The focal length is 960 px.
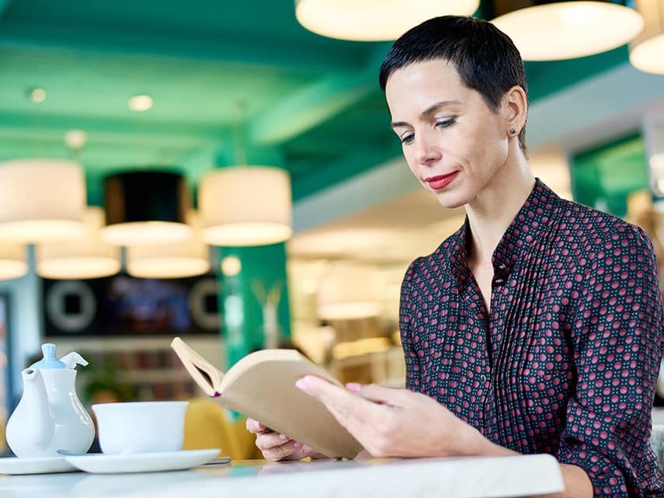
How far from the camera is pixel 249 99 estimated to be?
796cm

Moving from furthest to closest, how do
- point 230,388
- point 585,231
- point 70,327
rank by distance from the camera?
point 70,327 → point 585,231 → point 230,388

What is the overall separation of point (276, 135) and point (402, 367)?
6.67m

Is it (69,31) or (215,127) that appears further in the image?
(215,127)

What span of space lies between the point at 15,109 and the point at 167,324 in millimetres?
5614

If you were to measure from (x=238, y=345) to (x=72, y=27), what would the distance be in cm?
416

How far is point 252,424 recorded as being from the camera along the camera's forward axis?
1.35 metres

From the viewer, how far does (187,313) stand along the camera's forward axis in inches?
519

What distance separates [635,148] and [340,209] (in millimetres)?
3512

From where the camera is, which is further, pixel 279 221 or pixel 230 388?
pixel 279 221

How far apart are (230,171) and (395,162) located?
97.7 inches

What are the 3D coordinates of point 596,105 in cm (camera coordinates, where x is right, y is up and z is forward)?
(175, 95, 635)

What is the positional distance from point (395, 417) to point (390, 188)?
7.58m

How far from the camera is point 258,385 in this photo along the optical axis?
1.11m

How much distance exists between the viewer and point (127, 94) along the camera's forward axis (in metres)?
7.60

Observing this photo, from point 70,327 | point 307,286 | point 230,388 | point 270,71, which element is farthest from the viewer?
point 307,286

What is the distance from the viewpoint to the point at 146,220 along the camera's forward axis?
662 centimetres

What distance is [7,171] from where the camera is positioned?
240 inches

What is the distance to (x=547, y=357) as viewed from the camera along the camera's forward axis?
1.34 m

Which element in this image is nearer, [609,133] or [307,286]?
[609,133]

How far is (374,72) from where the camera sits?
22.4 feet

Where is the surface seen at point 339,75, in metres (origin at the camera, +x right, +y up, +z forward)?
(0.06, 1.29, 7.15)

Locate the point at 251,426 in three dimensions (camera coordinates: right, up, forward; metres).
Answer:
(-0.11, -0.25, 1.36)
